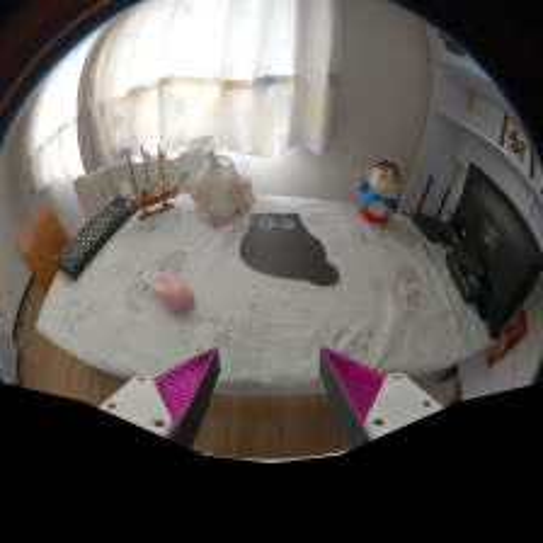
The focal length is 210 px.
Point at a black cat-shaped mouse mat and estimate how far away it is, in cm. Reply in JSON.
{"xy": [287, 246], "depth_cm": 54.8}
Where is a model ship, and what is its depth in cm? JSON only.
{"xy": [153, 199], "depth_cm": 55.3}
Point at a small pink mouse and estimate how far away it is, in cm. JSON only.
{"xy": [173, 292], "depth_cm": 38.4}
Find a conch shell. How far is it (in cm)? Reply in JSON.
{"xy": [224, 185], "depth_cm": 52.0}
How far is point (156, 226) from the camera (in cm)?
55.5
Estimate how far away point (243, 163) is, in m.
0.822
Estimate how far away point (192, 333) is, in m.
0.369
